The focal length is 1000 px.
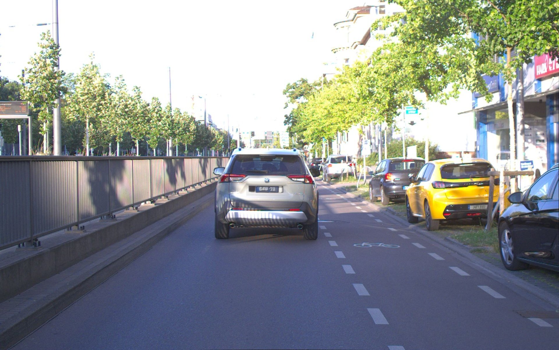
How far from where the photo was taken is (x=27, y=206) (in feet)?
33.9

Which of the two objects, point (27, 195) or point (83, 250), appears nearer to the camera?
point (27, 195)

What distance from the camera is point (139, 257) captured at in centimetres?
1397

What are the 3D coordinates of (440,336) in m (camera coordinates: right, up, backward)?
(1.40, -1.41, -8.61)

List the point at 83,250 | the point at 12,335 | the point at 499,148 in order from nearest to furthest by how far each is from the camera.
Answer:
the point at 12,335
the point at 83,250
the point at 499,148

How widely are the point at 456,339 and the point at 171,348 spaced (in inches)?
94.9

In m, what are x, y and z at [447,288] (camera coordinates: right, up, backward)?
(2.02, -1.37, -11.86)

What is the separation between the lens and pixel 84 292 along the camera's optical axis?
33.9ft

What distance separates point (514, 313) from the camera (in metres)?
10.1

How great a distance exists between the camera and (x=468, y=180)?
2005 centimetres

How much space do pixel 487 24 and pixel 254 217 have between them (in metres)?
4.96

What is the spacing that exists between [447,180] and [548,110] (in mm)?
16939

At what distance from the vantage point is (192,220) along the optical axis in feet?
71.8

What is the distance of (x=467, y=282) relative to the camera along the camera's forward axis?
1258 centimetres

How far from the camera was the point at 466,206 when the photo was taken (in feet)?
65.2

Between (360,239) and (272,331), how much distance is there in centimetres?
984

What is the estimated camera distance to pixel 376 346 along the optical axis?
26.7 feet

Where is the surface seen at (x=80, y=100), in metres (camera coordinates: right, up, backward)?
(-10.04, 3.59, -50.75)

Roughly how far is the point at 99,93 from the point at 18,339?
143ft

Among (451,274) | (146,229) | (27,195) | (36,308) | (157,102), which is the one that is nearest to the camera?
(36,308)

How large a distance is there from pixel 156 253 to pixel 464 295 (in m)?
5.66

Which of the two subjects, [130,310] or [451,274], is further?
[451,274]

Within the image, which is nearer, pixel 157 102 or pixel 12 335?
pixel 12 335
